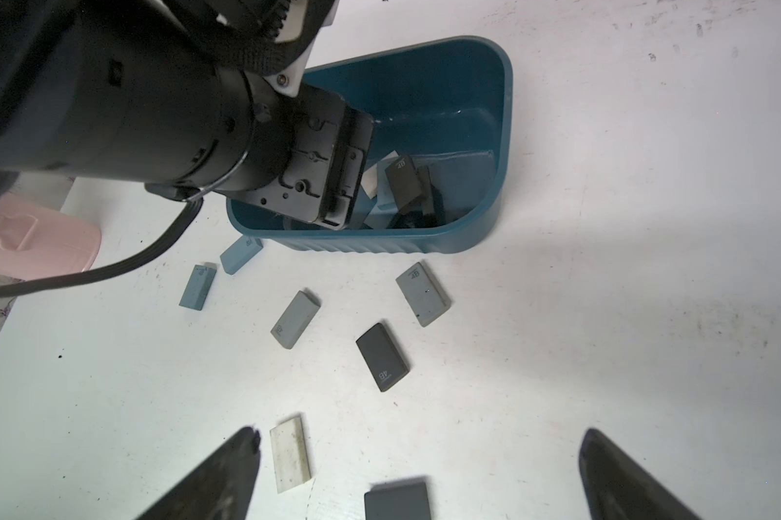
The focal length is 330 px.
The arm sets a ruler down so it separates the small blue eraser at pixel (203, 273) from the black eraser at pixel (375, 344). Which side of the ruler is the black eraser at pixel (375, 344) on in the image, left or right?
[1] left
[2] right
Answer: 2
If this photo were rotated a full 360 degrees, would the black eraser at pixel (375, 344) end up to the right or left of the small blue eraser at pixel (203, 273)?
[1] left
[2] right
Answer: 2
